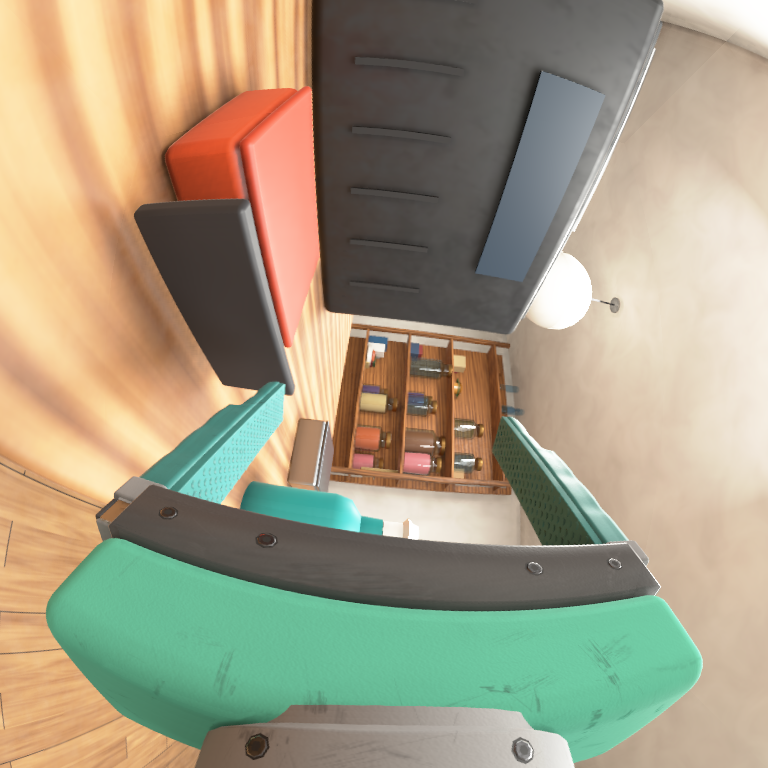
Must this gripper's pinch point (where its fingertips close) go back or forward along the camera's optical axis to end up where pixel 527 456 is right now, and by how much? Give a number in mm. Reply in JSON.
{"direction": "back", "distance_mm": 49}

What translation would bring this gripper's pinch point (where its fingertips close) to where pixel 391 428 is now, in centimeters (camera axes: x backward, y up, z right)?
(-413.4, -52.5, 8.7)

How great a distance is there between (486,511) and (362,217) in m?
4.214

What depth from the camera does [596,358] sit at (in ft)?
9.469

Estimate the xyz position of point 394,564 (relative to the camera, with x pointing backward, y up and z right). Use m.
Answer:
(-0.066, -0.037, 0.002)

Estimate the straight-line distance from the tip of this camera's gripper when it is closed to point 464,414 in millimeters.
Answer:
4439

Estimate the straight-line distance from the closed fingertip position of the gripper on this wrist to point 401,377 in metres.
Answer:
4.508

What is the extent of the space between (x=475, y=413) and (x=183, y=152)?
4605mm

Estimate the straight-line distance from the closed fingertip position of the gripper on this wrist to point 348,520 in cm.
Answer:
19.5

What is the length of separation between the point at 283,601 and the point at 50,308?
0.138 meters

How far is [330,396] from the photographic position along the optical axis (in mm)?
1048

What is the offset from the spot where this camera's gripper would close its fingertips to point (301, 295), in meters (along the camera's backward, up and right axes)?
(-0.089, 0.097, -0.076)

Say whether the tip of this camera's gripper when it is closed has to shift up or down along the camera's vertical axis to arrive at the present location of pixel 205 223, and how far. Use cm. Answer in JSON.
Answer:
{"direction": "up", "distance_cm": 8.8}

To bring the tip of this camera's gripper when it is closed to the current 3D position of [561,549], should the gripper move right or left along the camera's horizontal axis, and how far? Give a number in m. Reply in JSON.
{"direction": "right", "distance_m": 0.039}

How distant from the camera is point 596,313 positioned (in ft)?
9.568

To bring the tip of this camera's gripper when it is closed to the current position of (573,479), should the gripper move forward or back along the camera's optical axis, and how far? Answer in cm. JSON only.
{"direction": "back", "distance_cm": 7.3}

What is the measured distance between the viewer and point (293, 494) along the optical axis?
367mm

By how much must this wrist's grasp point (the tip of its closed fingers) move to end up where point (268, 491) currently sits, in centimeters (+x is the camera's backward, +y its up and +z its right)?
(-15.8, -9.7, -13.1)

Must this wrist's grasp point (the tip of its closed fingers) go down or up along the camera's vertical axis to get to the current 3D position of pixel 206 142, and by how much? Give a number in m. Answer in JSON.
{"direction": "up", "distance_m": 0.144}

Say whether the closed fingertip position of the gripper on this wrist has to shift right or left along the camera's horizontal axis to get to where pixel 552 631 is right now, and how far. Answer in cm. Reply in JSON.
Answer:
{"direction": "right", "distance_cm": 2.6}
